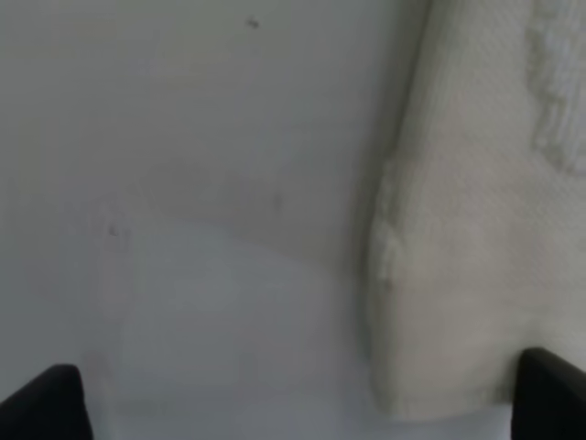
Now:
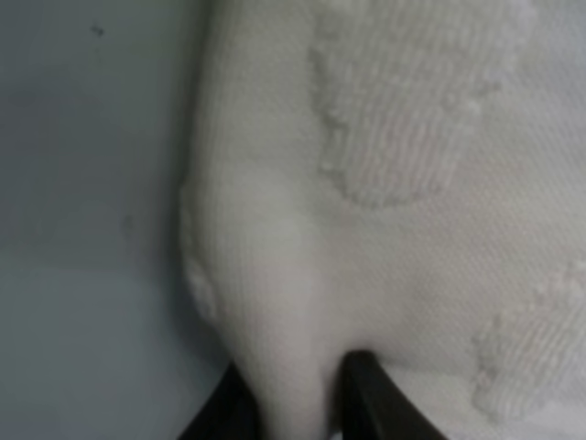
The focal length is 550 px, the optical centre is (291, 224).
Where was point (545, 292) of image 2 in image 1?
out of view
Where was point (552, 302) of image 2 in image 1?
out of view
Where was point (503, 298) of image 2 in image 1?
out of view
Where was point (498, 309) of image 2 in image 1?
out of view
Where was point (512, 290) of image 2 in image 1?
out of view
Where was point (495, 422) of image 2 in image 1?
out of view
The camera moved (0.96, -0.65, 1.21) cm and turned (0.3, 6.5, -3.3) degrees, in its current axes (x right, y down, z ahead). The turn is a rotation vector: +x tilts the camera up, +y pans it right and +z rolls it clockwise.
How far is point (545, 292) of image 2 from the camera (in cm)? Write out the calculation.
In image 1: out of view, so can't triangulate
Depth by eye ≈ 10.0 cm
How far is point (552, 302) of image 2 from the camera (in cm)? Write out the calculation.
In image 1: out of view, so can't triangulate
Depth by eye ≈ 10.0 cm
